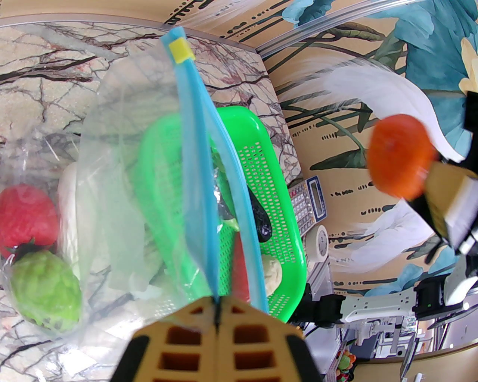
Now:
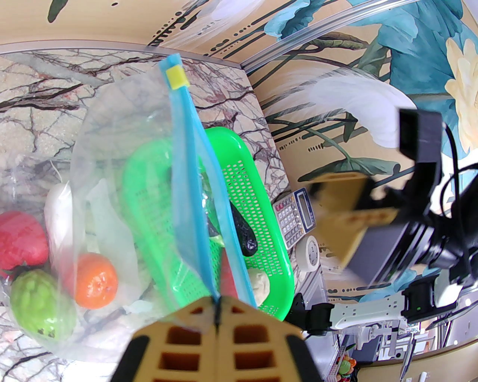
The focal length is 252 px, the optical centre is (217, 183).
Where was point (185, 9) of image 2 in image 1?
out of view
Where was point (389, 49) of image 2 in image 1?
[405, 43]
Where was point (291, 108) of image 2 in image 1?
[306, 95]
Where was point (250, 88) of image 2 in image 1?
[265, 72]
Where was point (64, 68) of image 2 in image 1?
[77, 40]
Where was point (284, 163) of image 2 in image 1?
[297, 150]
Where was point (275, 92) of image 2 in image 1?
[290, 78]
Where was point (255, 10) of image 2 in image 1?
out of view
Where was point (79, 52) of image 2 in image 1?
[94, 25]
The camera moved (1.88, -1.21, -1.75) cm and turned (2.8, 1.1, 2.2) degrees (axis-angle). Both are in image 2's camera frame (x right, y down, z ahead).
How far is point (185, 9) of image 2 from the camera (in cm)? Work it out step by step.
Match in image 1: out of view, so can't triangulate
Estimated depth ≈ 40.4 cm
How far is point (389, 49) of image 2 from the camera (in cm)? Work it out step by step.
Match in image 1: (405, 43)
Lens distortion: too large to triangulate
Estimated depth ≈ 51.6 cm
